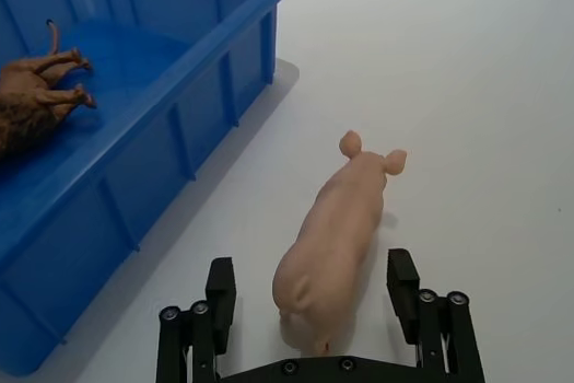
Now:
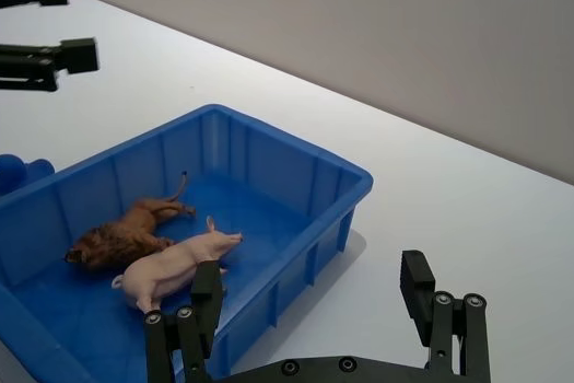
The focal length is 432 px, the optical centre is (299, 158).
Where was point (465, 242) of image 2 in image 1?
[418, 53]
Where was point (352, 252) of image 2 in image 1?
[283, 84]
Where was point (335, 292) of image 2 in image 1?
[267, 130]
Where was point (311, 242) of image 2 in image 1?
[216, 51]
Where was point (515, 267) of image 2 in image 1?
[478, 71]
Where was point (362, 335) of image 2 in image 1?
[307, 170]
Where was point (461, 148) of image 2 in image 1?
out of view
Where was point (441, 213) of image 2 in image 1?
[386, 28]
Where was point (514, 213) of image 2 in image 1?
[470, 17]
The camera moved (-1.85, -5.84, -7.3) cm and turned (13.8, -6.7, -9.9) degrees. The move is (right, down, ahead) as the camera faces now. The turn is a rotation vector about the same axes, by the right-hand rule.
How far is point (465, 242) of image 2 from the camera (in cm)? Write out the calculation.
Match in image 1: (418, 53)
Lens distortion: small
Corrected for the turn = (418, 53) rotated by (-13.8, 6.7, 9.9) degrees = (479, 183)
Disparity in y = 183 − 242 = -59 px
Pixels from centre = 183 − 158 = 25 px
Depth = (focal length × move down − pixels from centre × move ahead) / disparity = (432 × (-5.84) − 25 × (-7.3)) / (-59) = (-2522.88 − (-182.5)) / (-59) = -2340.38 / (-59) = 39.7 cm
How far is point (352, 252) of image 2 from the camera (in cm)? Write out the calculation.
Match in image 1: (283, 84)
Lens distortion: small
Corrected for the turn = (283, 84) rotated by (-13.8, 6.7, 9.9) degrees = (337, 191)
Disparity in y = 191 − 252 = -61 px
Pixels from centre = 191 − 158 = 33 px
Depth = (focal length × move down − pixels from centre × move ahead) / disparity = (432 × (-5.84) − 33 × (-7.3)) / (-61) = (-2522.88 − (-240.9)) / (-61) = -2281.98 / (-61) = 37.4 cm
